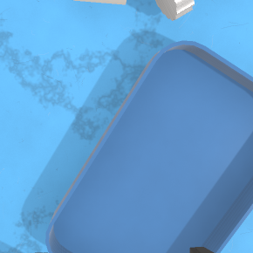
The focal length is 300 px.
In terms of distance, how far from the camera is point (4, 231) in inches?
10.20

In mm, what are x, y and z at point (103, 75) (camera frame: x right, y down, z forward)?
(-20, -43, 251)

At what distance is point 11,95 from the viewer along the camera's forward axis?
0.809 ft

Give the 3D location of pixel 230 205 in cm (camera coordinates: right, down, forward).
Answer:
(9.1, 6.9, 26.9)

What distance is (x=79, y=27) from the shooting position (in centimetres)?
24.5

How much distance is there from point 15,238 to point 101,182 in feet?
0.314

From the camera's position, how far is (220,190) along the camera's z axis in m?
0.267

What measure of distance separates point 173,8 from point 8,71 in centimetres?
13.9

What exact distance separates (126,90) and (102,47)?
40 millimetres

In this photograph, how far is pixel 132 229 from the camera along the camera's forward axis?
0.265 metres

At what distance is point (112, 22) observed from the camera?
24.7cm

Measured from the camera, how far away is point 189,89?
255mm

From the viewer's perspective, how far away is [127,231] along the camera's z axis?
0.265 metres
